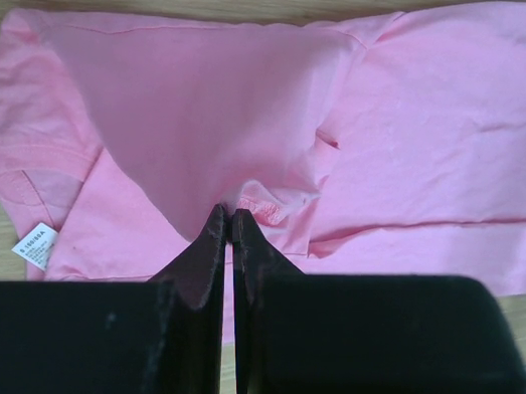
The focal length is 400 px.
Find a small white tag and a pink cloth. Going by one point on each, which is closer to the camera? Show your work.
Small white tag: pixel (33, 248), depth ≈ 28.4 cm
Pink cloth: pixel (386, 143), depth ≈ 35.7 cm
Depths: 28.4 < 35.7
Answer: small white tag
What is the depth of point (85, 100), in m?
0.256
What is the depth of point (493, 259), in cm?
47.4
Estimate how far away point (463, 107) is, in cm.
37.2
